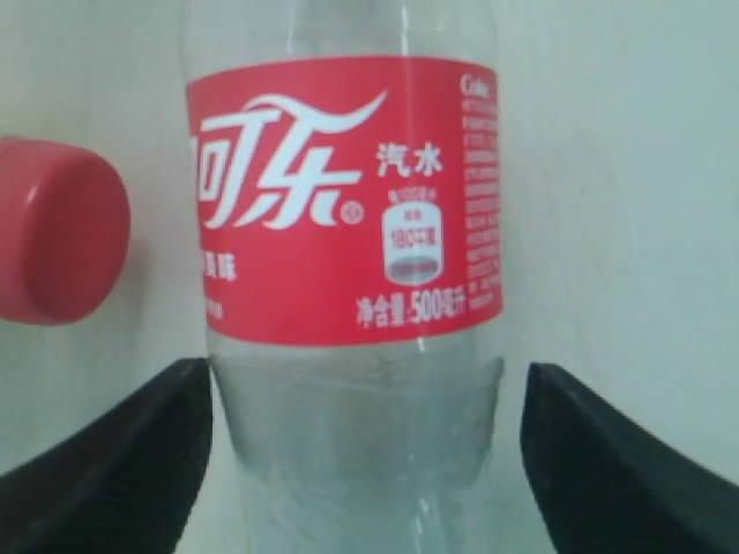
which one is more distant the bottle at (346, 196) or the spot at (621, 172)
The spot at (621, 172).
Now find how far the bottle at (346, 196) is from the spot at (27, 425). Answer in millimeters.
149 mm.
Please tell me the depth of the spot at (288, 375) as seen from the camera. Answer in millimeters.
94 mm.
